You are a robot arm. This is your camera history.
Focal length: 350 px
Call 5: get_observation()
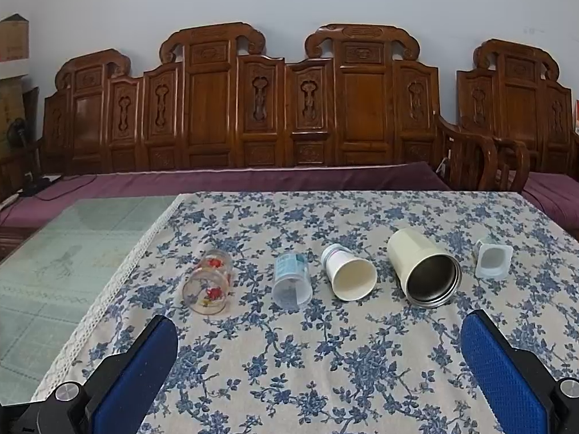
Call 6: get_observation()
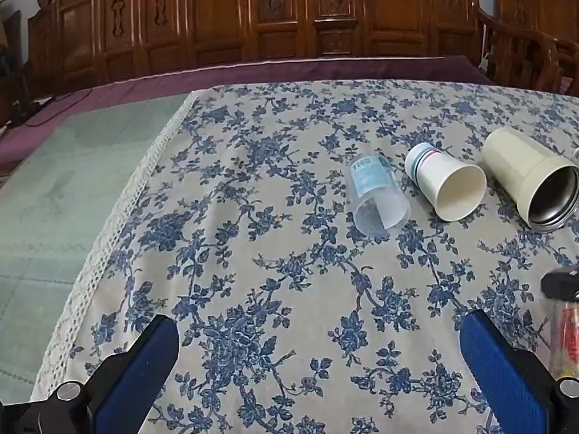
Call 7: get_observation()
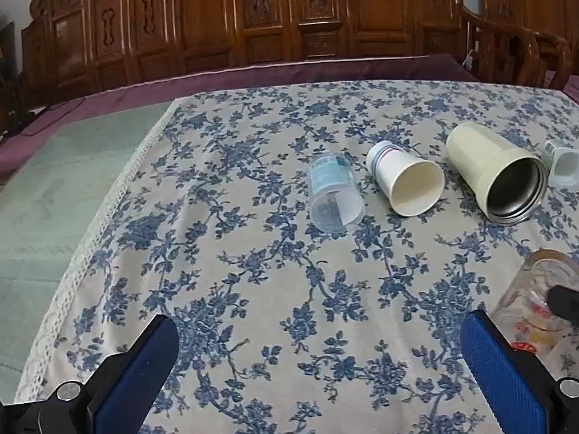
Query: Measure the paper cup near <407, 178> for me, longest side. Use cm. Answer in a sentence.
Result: The span of the paper cup near <407, 178> along its longest direction is 9.9 centimeters.
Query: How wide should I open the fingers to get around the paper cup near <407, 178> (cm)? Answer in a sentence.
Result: The breadth of the paper cup near <407, 178> is about 6.1 centimeters.
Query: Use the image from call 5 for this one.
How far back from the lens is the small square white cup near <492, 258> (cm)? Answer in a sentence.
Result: The depth of the small square white cup near <492, 258> is 56.0 centimeters.
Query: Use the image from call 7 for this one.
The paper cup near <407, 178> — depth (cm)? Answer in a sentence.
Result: The paper cup near <407, 178> is at a depth of 37.5 centimeters.
